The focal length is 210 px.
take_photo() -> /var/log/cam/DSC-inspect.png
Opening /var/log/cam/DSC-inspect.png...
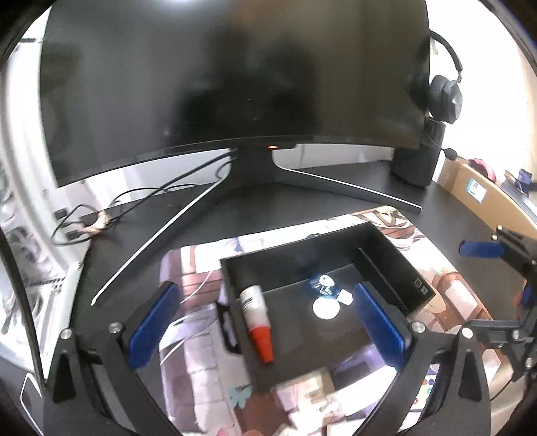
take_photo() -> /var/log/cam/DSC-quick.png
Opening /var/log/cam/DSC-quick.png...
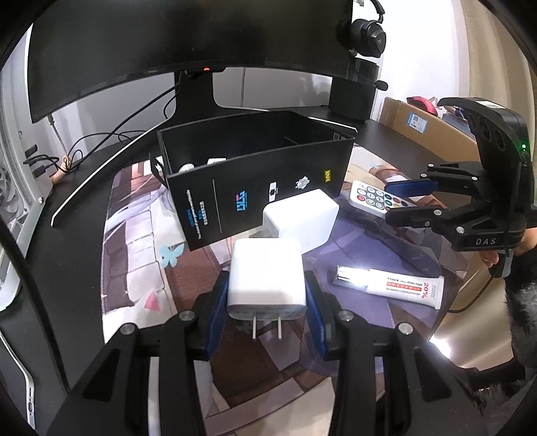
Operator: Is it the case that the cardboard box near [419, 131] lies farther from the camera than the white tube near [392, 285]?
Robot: yes
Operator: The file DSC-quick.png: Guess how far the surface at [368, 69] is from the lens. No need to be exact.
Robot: 40 cm
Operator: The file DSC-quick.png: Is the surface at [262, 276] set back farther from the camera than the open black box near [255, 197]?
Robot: no
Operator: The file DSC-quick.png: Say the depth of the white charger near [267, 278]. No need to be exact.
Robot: 10 cm
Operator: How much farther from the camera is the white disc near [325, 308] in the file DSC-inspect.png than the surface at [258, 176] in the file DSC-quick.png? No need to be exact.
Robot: 6 cm
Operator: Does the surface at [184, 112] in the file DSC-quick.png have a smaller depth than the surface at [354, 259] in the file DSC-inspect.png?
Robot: no
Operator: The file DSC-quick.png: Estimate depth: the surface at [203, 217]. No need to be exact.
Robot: 15 cm
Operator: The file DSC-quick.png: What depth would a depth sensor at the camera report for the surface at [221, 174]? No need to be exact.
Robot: 14 cm
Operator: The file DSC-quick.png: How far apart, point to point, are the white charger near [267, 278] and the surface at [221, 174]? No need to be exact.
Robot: 8 cm
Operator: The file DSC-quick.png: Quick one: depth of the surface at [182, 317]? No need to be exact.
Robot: 8 cm
